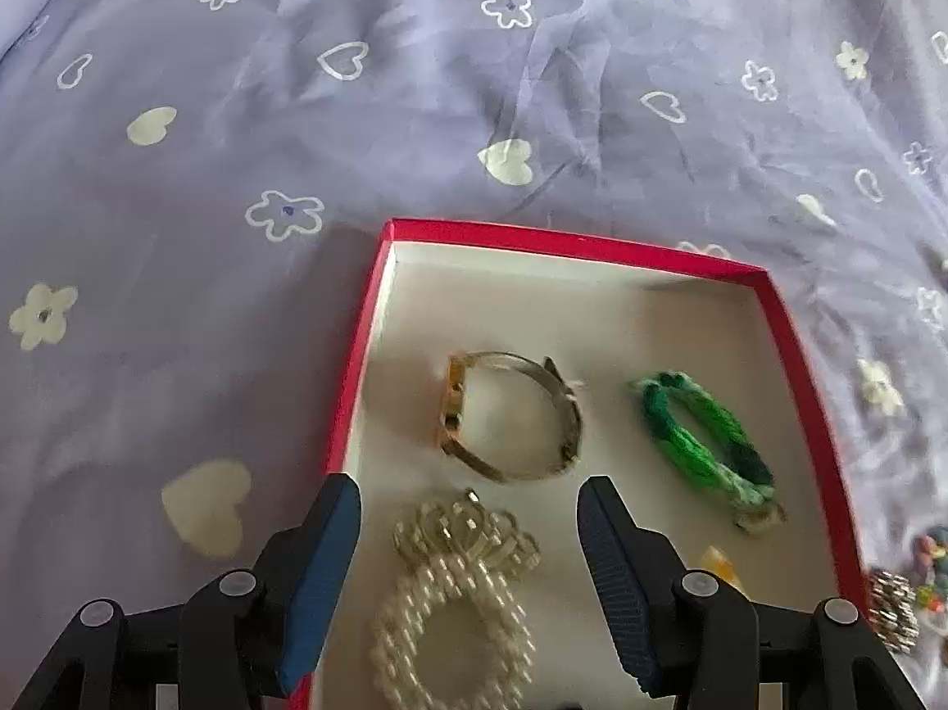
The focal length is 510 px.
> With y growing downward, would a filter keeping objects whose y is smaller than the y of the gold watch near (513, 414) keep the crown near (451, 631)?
no
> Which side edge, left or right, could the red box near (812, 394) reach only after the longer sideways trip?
left
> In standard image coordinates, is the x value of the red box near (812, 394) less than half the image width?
no
